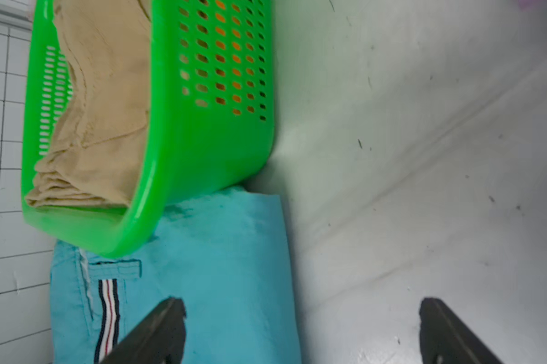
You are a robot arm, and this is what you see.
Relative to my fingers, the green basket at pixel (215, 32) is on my left.
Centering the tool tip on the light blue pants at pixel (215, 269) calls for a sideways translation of 2 inches to the left.
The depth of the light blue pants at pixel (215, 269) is 8 inches.
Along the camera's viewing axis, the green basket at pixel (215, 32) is 6 inches out.
